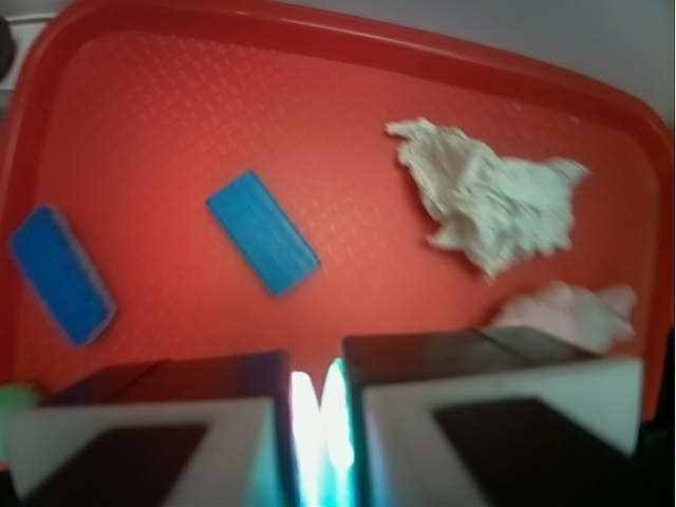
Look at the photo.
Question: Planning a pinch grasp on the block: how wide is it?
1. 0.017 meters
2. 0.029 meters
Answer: 2. 0.029 meters

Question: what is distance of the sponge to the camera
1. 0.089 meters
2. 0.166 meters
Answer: 2. 0.166 meters

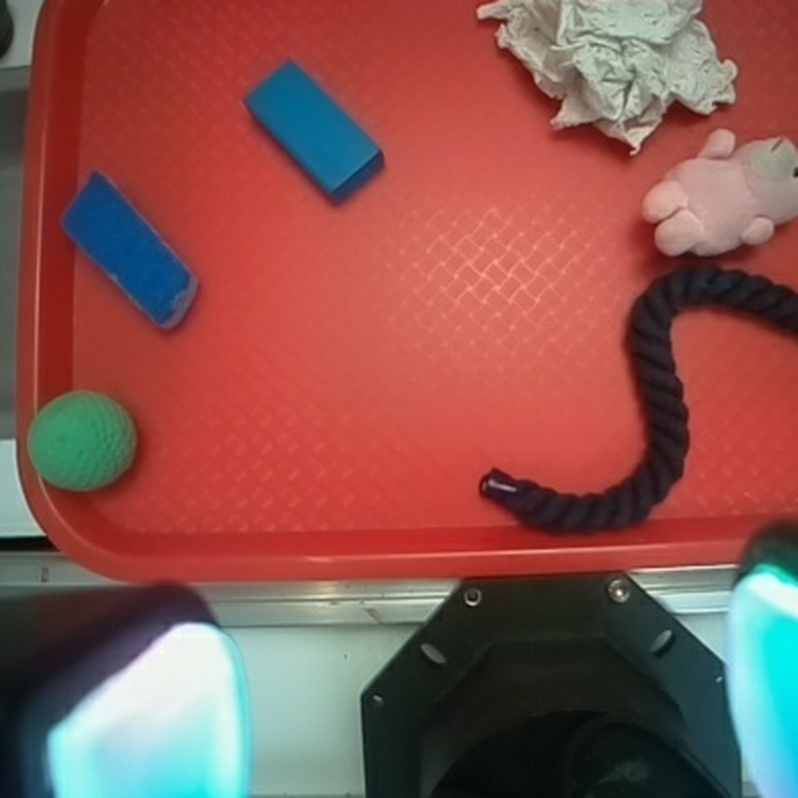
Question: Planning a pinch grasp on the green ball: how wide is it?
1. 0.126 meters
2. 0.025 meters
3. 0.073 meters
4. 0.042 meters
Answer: 4. 0.042 meters

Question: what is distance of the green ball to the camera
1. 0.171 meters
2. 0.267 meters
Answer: 2. 0.267 meters

